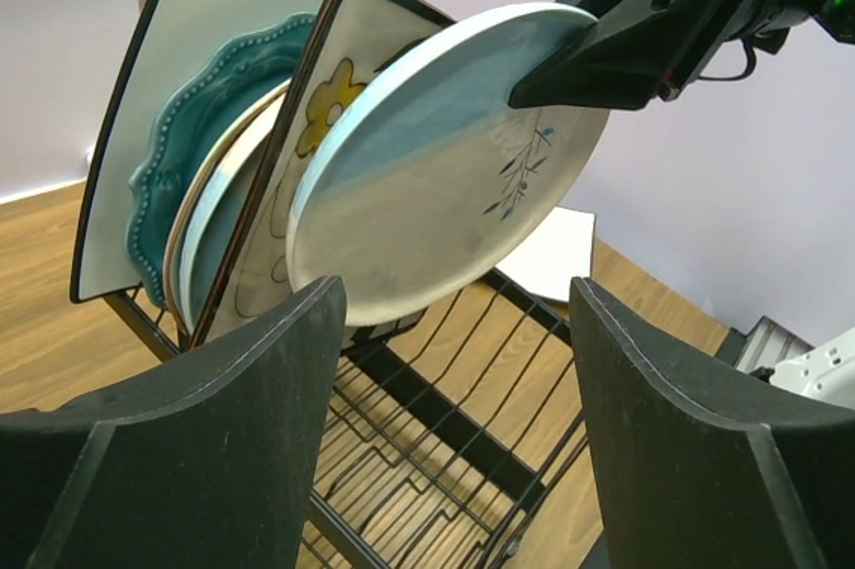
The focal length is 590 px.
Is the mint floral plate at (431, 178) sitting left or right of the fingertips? Left.
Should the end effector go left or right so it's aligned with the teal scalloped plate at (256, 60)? Left.
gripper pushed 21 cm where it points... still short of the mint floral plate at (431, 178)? No.
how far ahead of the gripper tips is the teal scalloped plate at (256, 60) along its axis 17.0 cm.
